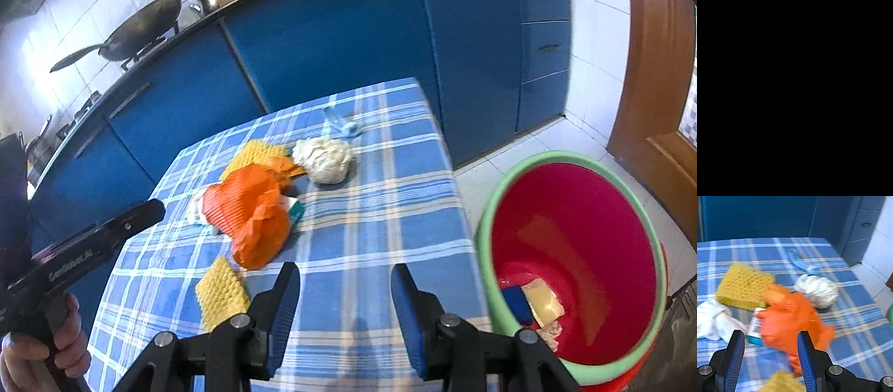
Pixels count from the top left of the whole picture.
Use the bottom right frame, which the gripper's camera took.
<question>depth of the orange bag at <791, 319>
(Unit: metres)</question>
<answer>Approx. 0.188 metres</answer>
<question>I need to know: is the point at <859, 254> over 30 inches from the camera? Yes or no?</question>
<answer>Yes</answer>
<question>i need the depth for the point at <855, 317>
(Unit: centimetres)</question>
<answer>Approx. 30.6 centimetres</answer>
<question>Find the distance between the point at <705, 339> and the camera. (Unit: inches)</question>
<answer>Approx. 8.7 inches</answer>
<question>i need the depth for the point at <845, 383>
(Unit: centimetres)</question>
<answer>Approx. 7.2 centimetres</answer>
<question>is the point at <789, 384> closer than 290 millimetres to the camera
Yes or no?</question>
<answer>Yes</answer>
